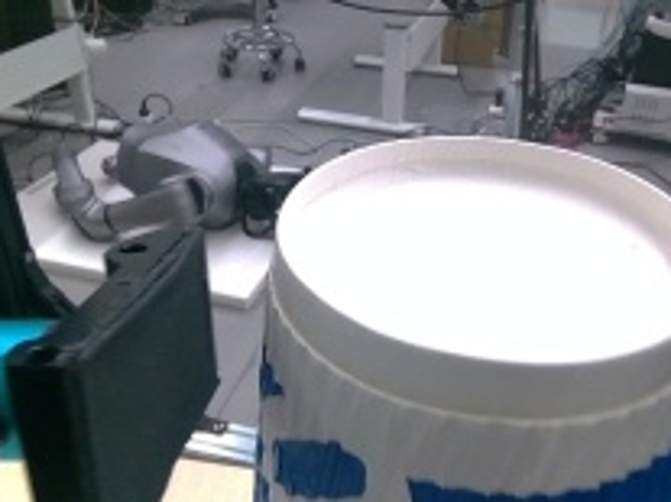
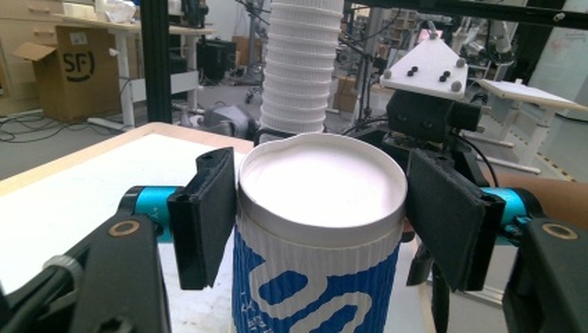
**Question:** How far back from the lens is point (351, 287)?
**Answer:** 8.3 cm

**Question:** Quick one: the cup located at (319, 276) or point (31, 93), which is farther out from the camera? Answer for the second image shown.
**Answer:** point (31, 93)

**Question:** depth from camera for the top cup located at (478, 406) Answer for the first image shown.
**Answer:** 6.1 cm

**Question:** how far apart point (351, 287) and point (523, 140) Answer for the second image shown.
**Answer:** 381.6 cm

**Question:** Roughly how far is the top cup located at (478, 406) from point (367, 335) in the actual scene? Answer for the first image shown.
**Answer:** 1.3 cm

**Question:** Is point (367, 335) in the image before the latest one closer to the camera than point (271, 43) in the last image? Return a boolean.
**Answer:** true

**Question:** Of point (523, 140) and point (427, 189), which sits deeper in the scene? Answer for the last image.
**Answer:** point (523, 140)

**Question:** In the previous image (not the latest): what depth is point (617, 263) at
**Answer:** 9.4 cm

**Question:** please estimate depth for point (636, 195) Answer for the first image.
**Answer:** 10.5 cm

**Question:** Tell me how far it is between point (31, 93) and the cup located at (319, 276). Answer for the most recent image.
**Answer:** 299.1 cm

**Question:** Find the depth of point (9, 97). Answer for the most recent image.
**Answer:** 212.6 cm

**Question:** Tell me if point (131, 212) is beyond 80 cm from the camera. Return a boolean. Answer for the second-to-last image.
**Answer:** true

